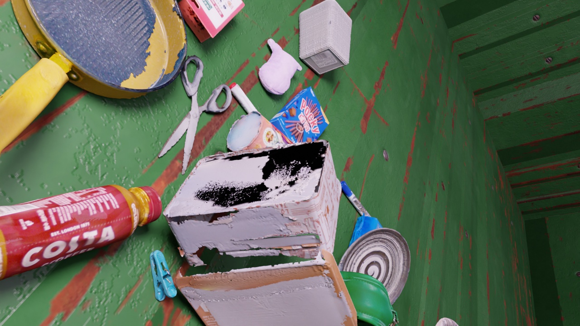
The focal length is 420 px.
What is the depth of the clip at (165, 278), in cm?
46.0
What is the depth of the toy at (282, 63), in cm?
73.9
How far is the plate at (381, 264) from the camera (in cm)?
78.5
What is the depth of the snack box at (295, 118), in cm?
77.0
